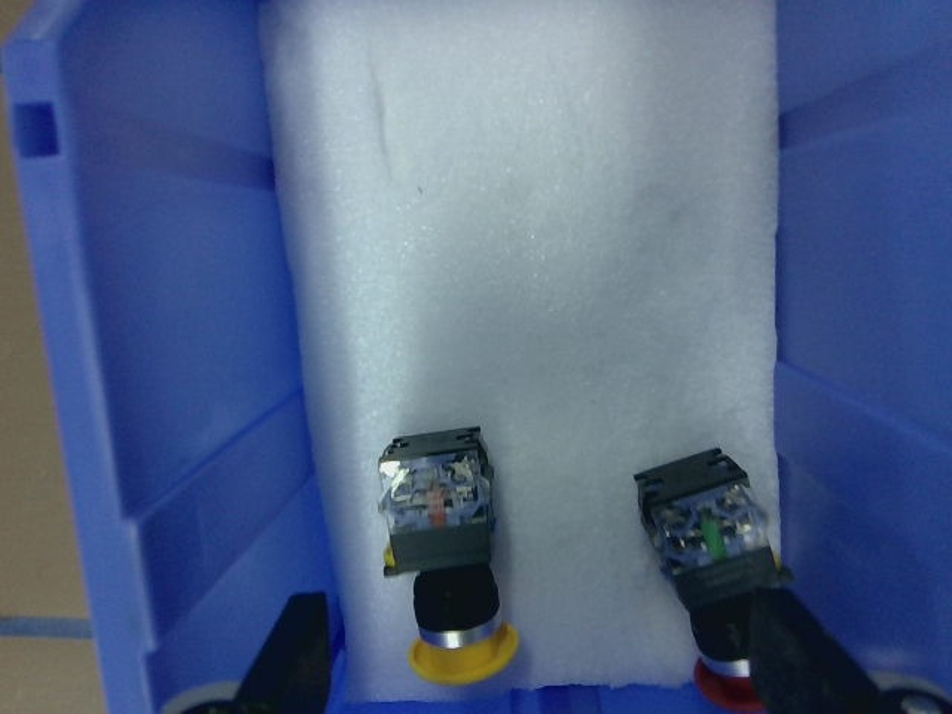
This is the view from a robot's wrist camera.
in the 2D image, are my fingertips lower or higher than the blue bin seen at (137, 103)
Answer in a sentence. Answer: In the 2D image, the fingertips appear lower than the blue bin seen at (137, 103).
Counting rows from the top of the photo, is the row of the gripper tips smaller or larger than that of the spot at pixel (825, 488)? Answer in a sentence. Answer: The row number is larger for the gripper tips.
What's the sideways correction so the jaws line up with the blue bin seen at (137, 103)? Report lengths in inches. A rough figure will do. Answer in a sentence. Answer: I'd say 4 inches to the left.
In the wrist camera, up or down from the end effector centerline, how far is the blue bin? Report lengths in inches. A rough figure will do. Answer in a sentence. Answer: You need 5 inches up.
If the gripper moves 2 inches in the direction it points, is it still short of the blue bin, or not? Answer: no
